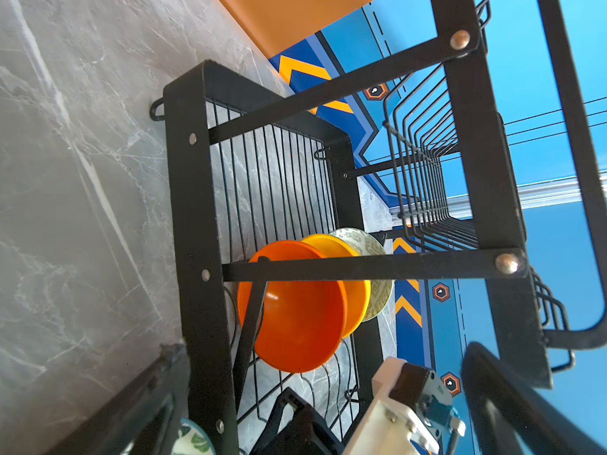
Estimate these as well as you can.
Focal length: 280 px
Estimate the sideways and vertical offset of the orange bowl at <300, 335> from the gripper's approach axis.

left: 2.8 centimetres; down: 14.8 centimetres

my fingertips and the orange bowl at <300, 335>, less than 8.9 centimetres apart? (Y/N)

N

